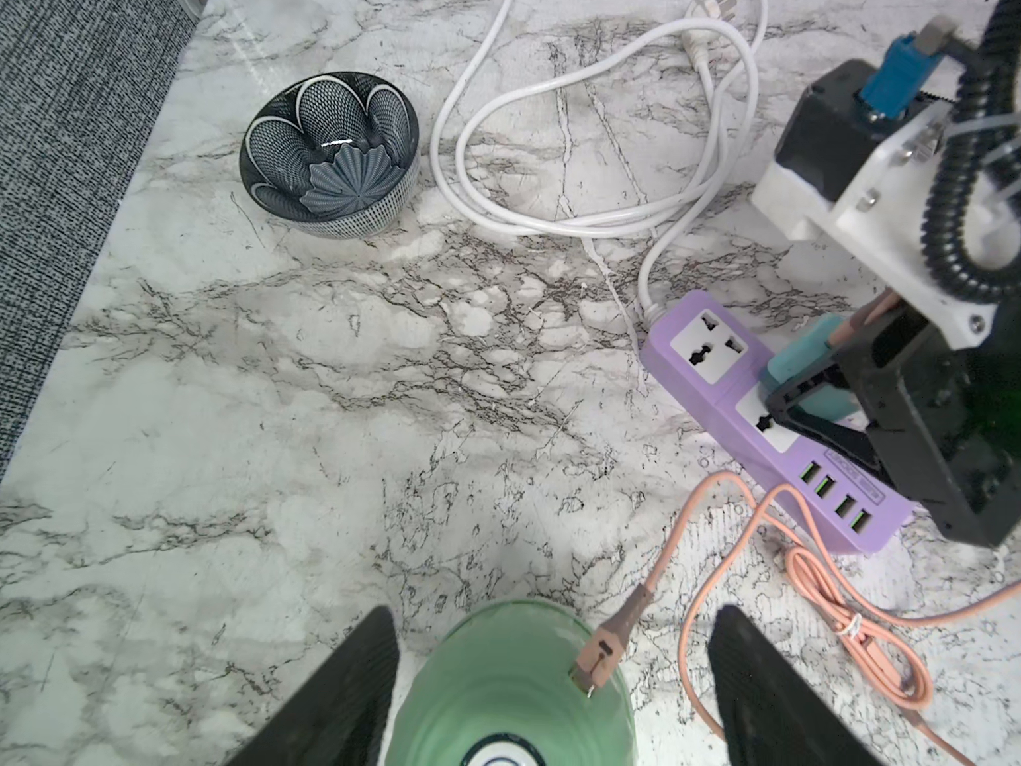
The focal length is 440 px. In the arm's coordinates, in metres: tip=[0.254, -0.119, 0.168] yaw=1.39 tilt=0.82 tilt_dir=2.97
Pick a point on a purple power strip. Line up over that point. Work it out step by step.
Purple power strip: pixel (703, 356)
Spot straight below the gripper: (545, 580)
Gap right in the picture ~ 0.090 m
Gap up in the picture ~ 0.112 m
Picture right, in the arm's axes = (cos(yaw), sin(yaw)) = (cos(1.39), sin(1.39)) = (0.180, 0.984)
Picture up, in the arm's axes = (-sin(yaw), cos(yaw)) = (-0.984, 0.180)
Move = gap right * picture right + gap up * picture up = 0.090 * (0.180, 0.984) + 0.112 * (-0.984, 0.180) = (-0.094, 0.109) m
Target = tip + move = (0.254, -0.119) + (-0.094, 0.109) = (0.160, -0.010) m
Length of the move = sqrt((-0.094)**2 + 0.109**2) = 0.144 m
Lined up already (within 0.02 m)? 0.144 >= 0.02, so no
